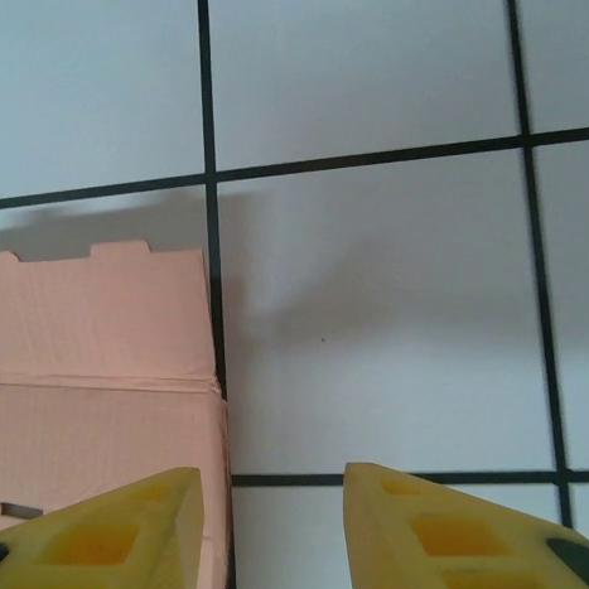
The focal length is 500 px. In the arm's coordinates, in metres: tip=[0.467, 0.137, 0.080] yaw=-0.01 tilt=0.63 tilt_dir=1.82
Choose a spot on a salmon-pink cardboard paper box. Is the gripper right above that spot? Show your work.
Salmon-pink cardboard paper box: at (88, 352)
Spot straight below the gripper: (308, 446)
Error right in the picture ≈ -0.072 m
Error up in the picture ≈ 0.031 m
Picture right, in the arm's axes = (cos(yaw), sin(yaw)) = (cos(-0.01), sin(-0.01)) = (1.000, -0.010)
Picture up, in the arm's axes = (-sin(yaw), cos(yaw)) = (0.010, 1.000)
Move = error right × picture right + error up × picture up = -0.072 × (1.000, -0.010) + 0.031 × (0.010, 1.000) = (-0.072, 0.032) m
Goal = tip + move = (0.467, 0.137) + (-0.072, 0.032) = (0.395, 0.169) m
Distance to move = √((-0.072)² + 0.032²) = 0.079 m
Lined up (within 0.02 m)? 0.079 ≥ 0.02, so no
